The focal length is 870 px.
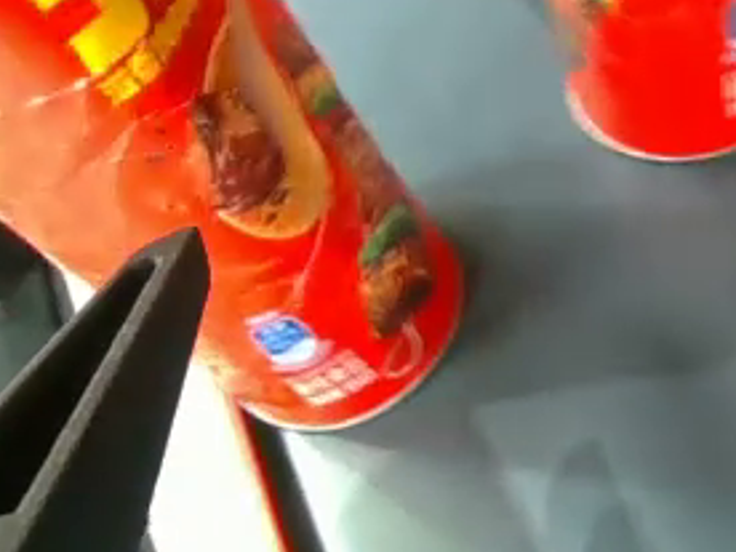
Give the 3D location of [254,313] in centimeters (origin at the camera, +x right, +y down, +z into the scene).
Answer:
(-2.2, 0.7, 17.5)

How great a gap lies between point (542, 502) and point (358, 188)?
7.9 centimetres

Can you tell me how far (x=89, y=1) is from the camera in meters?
0.125

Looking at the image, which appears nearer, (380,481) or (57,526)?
(57,526)

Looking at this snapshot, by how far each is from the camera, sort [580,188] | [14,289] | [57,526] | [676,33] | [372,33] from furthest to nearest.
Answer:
[14,289] → [372,33] → [580,188] → [676,33] → [57,526]

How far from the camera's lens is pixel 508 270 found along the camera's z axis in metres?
0.224

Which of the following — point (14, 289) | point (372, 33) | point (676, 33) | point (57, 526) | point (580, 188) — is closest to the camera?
point (57, 526)

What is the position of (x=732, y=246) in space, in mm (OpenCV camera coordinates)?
(87, -7, 199)

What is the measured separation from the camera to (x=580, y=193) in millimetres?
227

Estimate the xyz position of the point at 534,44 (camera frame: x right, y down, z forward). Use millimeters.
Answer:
(52, -71, 263)

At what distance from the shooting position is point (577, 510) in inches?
7.20

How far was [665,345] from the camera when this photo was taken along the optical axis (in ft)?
0.635

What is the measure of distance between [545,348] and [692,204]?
52 millimetres

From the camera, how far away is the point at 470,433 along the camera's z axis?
204 mm

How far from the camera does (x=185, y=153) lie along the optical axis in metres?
0.146

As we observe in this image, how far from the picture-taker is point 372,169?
18.7cm

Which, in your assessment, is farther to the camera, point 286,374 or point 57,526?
point 286,374

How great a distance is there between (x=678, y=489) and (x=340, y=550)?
7.9 cm

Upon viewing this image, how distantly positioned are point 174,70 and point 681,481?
0.417ft

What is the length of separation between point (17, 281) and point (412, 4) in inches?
13.35

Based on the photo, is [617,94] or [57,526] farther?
[617,94]

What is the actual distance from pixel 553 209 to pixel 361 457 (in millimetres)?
81

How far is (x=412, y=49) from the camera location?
0.942ft
